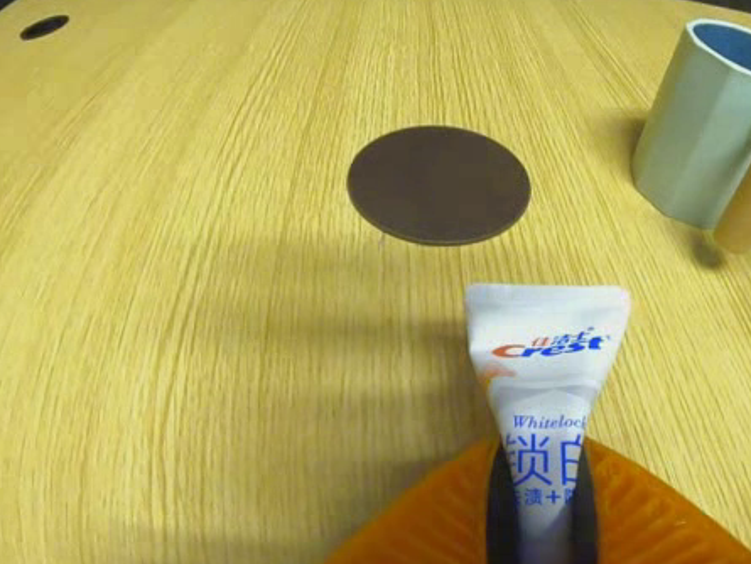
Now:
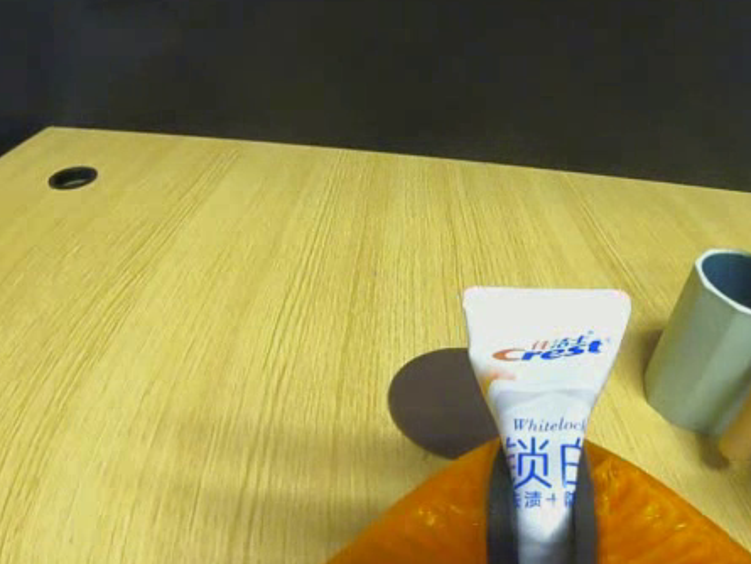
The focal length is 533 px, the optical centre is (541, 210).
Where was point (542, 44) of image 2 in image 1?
out of view
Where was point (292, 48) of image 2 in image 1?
out of view
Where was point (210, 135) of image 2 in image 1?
out of view
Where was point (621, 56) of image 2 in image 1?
out of view
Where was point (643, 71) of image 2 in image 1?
out of view
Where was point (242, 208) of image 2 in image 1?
[212, 25]
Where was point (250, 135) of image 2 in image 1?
out of view
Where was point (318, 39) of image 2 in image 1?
out of view
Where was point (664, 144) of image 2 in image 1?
out of view
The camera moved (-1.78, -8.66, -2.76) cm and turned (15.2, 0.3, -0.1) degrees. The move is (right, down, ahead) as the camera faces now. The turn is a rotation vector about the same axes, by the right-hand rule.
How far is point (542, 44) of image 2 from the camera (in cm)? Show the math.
Match in image 1: out of view, so can't triangulate
Estimated depth ≈ 59.8 cm
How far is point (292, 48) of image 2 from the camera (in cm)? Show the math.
Match in image 1: out of view, so can't triangulate
Estimated depth ≈ 55.0 cm
